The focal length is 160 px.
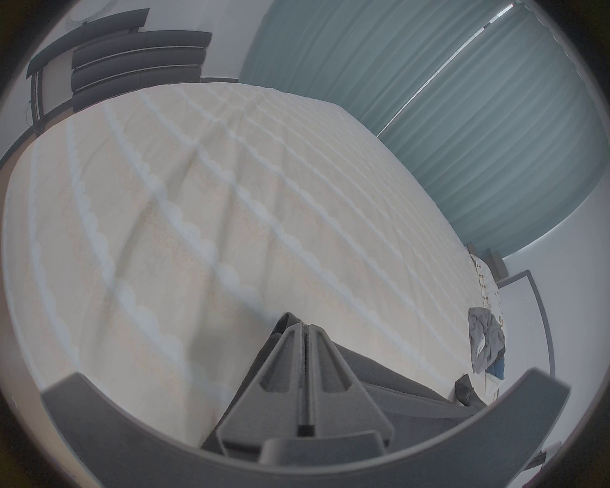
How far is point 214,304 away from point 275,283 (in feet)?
0.195

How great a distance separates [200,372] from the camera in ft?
0.301

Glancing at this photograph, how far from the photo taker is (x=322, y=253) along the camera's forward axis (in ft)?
0.666

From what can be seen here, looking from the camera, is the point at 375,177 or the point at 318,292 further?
the point at 375,177

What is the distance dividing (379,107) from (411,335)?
4.788 feet

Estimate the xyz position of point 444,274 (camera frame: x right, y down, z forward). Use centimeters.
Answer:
(43.7, 9.3, 41.3)

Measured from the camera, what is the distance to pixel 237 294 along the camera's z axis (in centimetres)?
13.4

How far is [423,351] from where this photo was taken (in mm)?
216

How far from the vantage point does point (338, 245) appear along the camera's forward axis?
0.223 metres

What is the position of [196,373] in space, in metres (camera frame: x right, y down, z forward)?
(-0.080, 0.096, 0.090)

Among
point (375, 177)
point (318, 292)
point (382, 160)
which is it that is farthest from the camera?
point (382, 160)

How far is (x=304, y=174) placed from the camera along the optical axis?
0.263m

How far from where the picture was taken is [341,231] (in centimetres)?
24.0

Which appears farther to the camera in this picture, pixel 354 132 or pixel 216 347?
pixel 354 132

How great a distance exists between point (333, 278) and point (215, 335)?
0.451ft

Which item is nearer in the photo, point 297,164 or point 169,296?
point 169,296

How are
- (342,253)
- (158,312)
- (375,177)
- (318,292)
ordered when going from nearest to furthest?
1. (158,312)
2. (318,292)
3. (342,253)
4. (375,177)

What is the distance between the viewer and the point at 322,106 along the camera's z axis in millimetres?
636

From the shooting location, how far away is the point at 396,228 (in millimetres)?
346

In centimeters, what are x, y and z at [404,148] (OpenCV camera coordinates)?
(78.5, -74.6, 104.8)

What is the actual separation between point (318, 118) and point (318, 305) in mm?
596

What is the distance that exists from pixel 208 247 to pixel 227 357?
0.311 feet

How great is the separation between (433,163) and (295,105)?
116.1 centimetres
